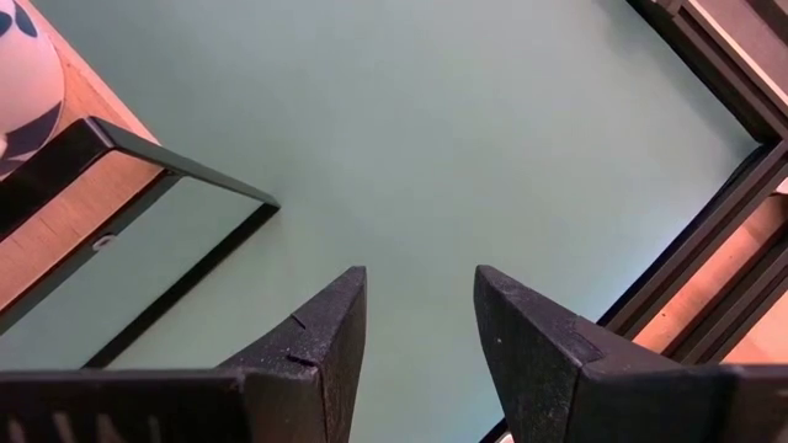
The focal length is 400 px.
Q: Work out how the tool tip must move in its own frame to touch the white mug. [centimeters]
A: Left by 11.6 cm, then up by 5.7 cm, then forward by 2.8 cm.
